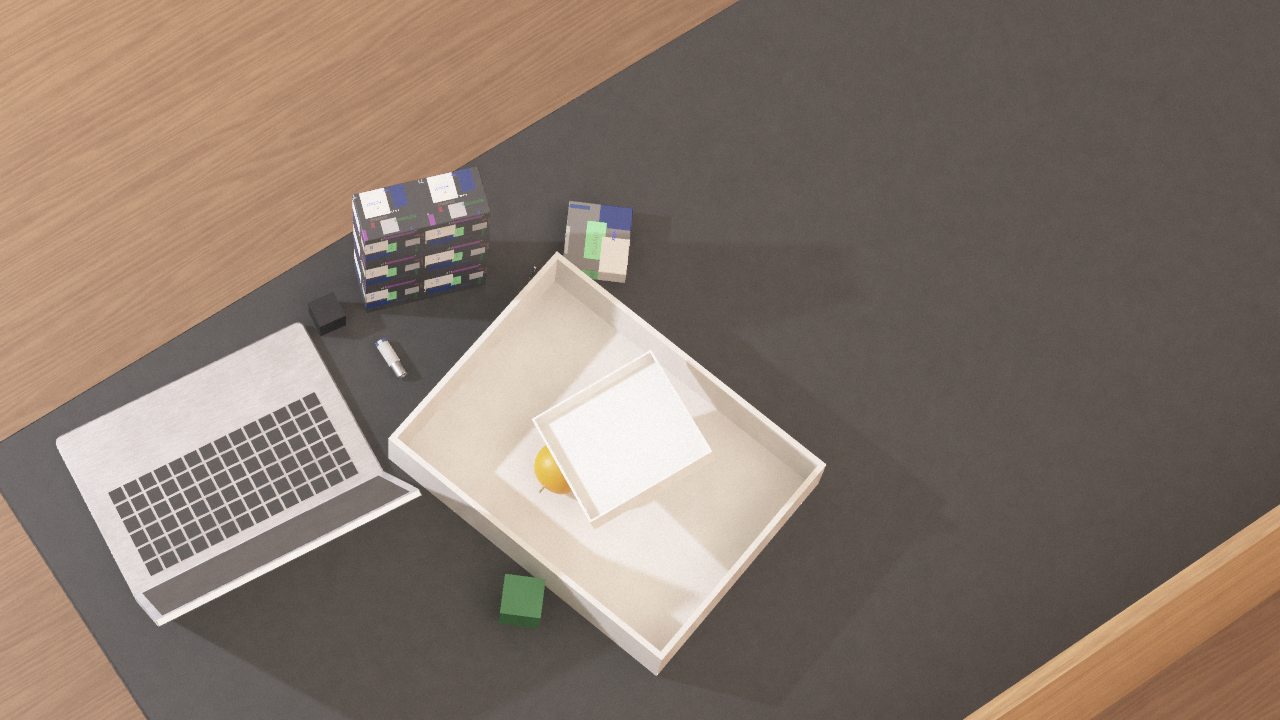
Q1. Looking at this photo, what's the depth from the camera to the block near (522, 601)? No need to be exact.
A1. ~3.6 m

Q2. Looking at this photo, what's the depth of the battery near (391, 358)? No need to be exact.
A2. ~3.7 m

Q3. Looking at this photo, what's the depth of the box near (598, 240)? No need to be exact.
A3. ~3.7 m

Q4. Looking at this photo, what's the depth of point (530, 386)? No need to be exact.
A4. ~3.7 m

